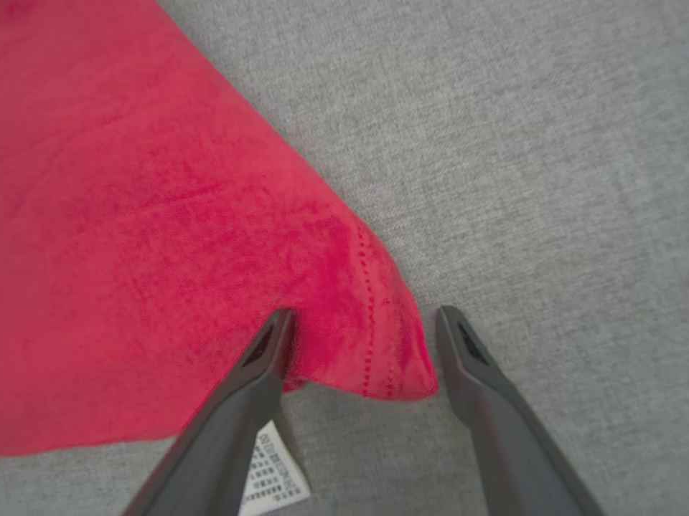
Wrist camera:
**How big is the depth gap between the spot at pixel (231, 71) and the spot at pixel (641, 228) (cm)?**
4.4

**How big is the depth gap between the spot at pixel (73, 183) and the spot at pixel (669, 279) (cm)?**
5.4

**How big is the depth gap between the spot at pixel (336, 95) and the spot at pixel (448, 287) (cm)?**
2.2

**Estimate the camera's range to the spot at pixel (504, 246). In cm, please.**
9.1

**How long would a straight line from the spot at pixel (73, 183) to the spot at pixel (669, 279) be (cm)?**
18.8

**What's the 3D distance the spot at pixel (448, 287) to the spot at pixel (504, 246) (cm)?**
1.8

